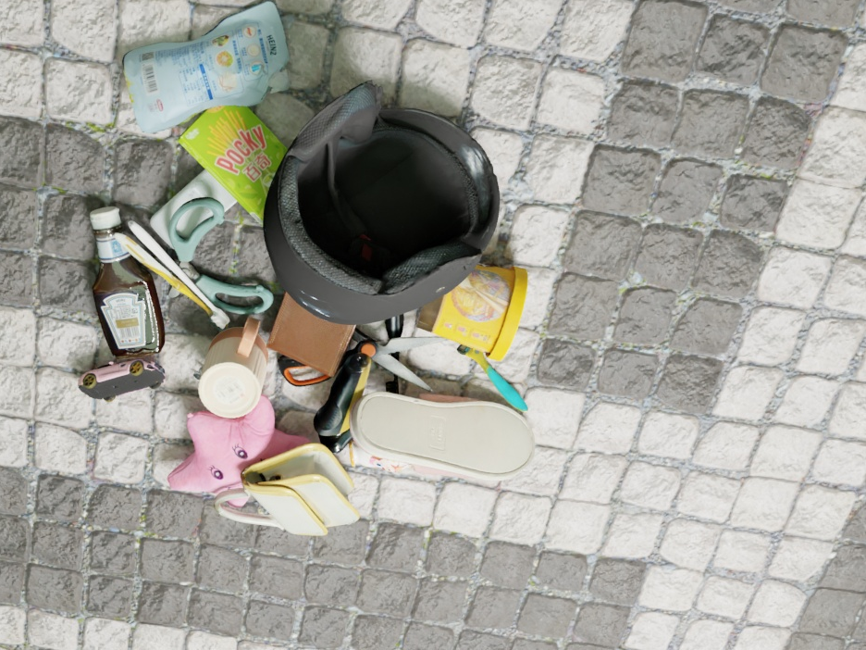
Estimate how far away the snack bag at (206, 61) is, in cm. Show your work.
Opposite edges: (130, 100), (287, 43)
Actual size ≈ 19.2 cm
Apparent size = √((287 − 130)² + (100 − 43)²) = 167 px
Focal length ≈ 850 px
Distance from the camera = focal length × actual size / apparent size = 850 × 19.2 / 167 = 97.7 cm
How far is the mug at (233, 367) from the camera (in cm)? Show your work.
Opposite edges: (253, 315), (231, 419)
Actual size ≈ 13.5 cm
Apparent size = √((253 − 231)² + (419 − 315)²) = 106 px
Distance from the camera = focal length × actual size / apparent size = 850 × 13.5 / 106 = 108.3 cm
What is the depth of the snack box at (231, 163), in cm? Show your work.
Opposite edges: (181, 134), (262, 217)
Actual size ≈ 13.9 cm
Apparent size = √((262 − 181)² + (217 − 134)²) = 116 px
Distance from the camera = focal length × actual size / apparent size = 850 × 13.9 / 116 = 101.9 cm
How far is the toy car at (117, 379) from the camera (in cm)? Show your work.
Opposite edges: (80, 390), (161, 366)
Actual size ≈ 11.2 cm
Apparent size = √((161 − 80)² + (390 − 366)²) = 84 px
Distance from the camera = focal length × actual size / apparent size = 850 × 11.2 / 84 = 113.3 cm
